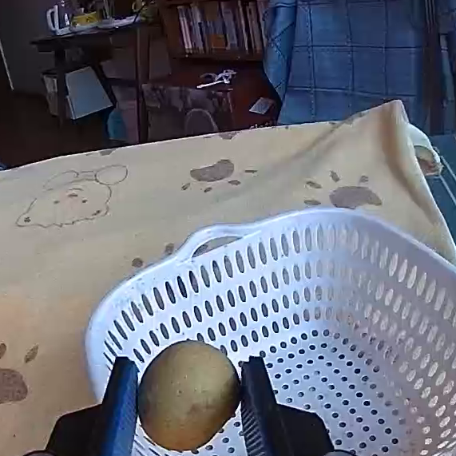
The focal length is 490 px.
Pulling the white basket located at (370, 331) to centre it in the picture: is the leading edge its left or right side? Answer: left
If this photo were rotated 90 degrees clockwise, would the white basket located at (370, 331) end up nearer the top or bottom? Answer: bottom
